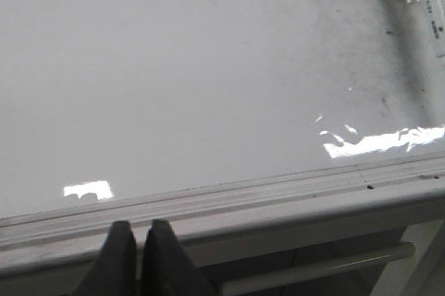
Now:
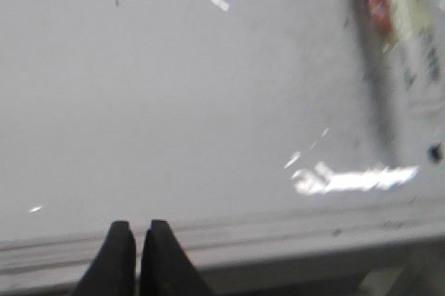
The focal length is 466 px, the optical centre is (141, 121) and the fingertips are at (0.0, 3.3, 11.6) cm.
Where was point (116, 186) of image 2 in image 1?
[136, 155]
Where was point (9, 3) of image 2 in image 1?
out of view
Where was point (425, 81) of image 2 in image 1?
out of view
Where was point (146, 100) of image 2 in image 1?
[160, 69]
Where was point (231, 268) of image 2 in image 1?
[262, 228]
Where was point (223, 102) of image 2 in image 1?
[239, 67]
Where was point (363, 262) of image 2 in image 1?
[400, 218]
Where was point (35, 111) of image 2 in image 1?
[48, 86]
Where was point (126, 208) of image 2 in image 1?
[148, 176]
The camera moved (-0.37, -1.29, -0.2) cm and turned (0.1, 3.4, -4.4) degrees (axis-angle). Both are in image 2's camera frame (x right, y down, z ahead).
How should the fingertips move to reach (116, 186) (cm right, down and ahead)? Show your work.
In image 1: (136, 155)
Lens distortion: small
Corrected for the turn = (136, 155) rotated by (-0.1, -3.4, 4.4) degrees = (106, 154)
Shift in y = 154 - 186 = -32 px
Pixels from centre = 154 - 121 = 33 px
Depth = (focal length · move down - pixels from centre · move ahead) / shift = (466 · (-1.29) - 33 · (-0.2)) / (-32) = (-601.14 - (-6.6)) / (-32) = -594.54 / (-32) = 18.6 cm
Right of the camera = (x - centre x) · depth / focal length = (116 - 141) · 18.6 / 466 = -1.0 cm
Down from the camera = (y - centre y) · depth / focal length = (186 - 121) · 18.6 / 466 = 2.6 cm
From the fingertips = (right, down, depth) - fingertips = (-1.0, 2.6, 18.6) - (0.0, 3.3, 11.6) = (-1.0, -0.7, 7.0) cm
Would the fingertips close on that exact spot? no
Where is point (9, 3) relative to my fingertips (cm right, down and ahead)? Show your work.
In image 1: out of view, so can't triangulate
Depth ≈ 18.7 cm
Right of the camera = (x - centre x) · depth / focal length = (9 - 141) · 18.7 / 466 = -5.3 cm
Down from the camera = (y - centre y) · depth / focal length = (3 - 121) · 18.7 / 466 = -4.7 cm
From the fingertips = (right, down, depth) - fingertips = (-5.3, -4.7, 18.7) - (0.0, 3.3, 11.6) = (-5.3, -8.0, 7.1) cm
Would the fingertips close on that exact spot? no
